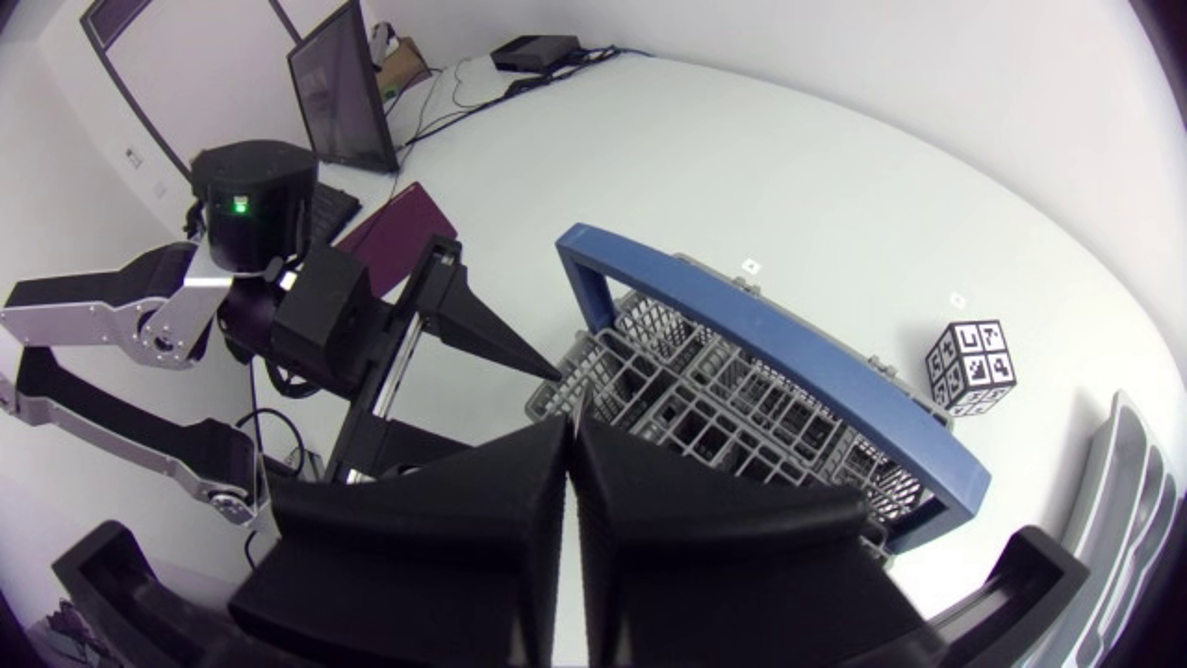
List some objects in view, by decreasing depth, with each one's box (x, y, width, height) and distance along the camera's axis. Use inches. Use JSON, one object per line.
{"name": "black keyboard", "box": [310, 182, 52, 63], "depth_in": 29.9}
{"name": "black computer monitor", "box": [287, 0, 110, 173], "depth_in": 29.1}
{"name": "maroon folder", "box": [336, 182, 120, 115], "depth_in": 25.0}

